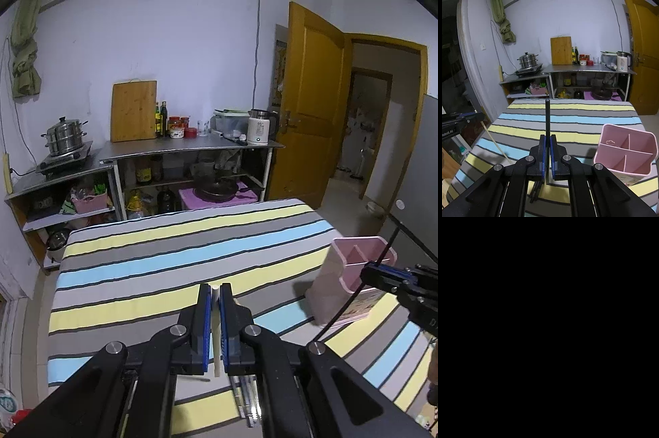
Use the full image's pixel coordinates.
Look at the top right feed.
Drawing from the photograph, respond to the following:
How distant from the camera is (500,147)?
36.3 centimetres

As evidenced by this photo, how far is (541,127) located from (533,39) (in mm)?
1494

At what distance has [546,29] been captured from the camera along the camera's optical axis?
1.219 m

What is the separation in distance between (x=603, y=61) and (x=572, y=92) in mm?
719

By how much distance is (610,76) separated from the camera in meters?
1.266

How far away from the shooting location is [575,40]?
1233 mm

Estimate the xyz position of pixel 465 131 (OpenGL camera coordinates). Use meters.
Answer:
(-1.681, -0.439, -1.486)

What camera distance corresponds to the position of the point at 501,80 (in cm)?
134.3

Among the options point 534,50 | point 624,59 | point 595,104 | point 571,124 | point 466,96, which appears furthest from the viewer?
point 466,96

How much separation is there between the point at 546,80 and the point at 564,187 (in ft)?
3.765

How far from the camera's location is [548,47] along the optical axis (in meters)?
1.387

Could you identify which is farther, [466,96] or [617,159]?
[466,96]

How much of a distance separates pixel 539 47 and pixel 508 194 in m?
1.708

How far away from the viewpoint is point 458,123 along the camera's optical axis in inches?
4.15

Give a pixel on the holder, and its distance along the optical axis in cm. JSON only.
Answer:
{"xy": [626, 150], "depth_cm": 15.8}

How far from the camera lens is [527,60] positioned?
1253mm

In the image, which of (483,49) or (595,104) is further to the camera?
(483,49)

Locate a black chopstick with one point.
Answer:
[548, 117]

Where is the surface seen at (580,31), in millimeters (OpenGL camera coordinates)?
(448, 1125, -1133)
